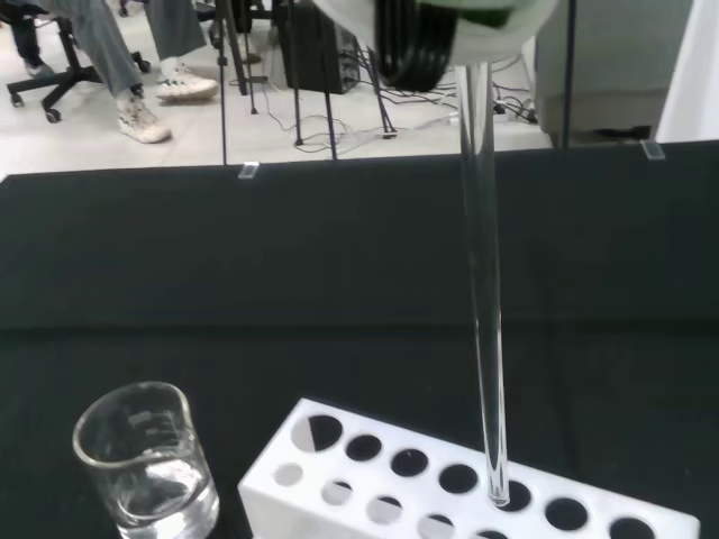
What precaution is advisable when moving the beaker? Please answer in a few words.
Keep it upright to avoid spills.
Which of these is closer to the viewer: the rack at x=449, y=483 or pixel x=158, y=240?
The rack at x=449, y=483
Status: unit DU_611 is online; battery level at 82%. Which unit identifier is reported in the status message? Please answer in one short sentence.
The reported unit identifier is DU_611.
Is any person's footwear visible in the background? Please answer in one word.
Yes
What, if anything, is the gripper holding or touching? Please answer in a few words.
A clear glass rod or tube.
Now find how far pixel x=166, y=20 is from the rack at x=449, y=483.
Approx. 322.6cm
